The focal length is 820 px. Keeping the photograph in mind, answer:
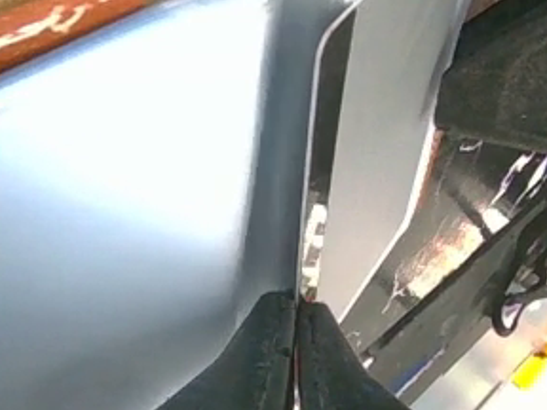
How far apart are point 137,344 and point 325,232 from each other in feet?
0.140

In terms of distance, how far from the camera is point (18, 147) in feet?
0.284

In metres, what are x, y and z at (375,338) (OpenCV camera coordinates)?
(0.038, 0.050, 0.306)

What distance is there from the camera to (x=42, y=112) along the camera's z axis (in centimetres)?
8.7

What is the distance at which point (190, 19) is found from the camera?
98 mm

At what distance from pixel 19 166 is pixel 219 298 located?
0.056m

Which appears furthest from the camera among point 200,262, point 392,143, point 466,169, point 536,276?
point 536,276

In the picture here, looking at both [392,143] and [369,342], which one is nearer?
[392,143]

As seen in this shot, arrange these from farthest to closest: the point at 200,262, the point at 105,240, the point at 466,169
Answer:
the point at 466,169, the point at 200,262, the point at 105,240

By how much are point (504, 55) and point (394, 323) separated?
18.4 cm

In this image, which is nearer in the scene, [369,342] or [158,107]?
[158,107]

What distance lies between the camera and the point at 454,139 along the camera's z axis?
0.228 meters

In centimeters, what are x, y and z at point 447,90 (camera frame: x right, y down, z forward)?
(3.3, -2.2, 15.6)

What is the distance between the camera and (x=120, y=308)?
0.380 ft

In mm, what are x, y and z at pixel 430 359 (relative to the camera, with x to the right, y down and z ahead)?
(79, 78, 412)

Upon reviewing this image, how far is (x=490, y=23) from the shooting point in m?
0.157

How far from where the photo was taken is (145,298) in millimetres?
119

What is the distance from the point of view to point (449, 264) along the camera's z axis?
321mm

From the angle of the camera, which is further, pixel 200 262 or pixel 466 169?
pixel 466 169

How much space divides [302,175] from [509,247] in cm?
28.8

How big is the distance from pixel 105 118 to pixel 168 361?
5.3 cm

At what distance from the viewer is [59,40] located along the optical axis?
8.8cm

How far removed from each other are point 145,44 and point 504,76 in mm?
81
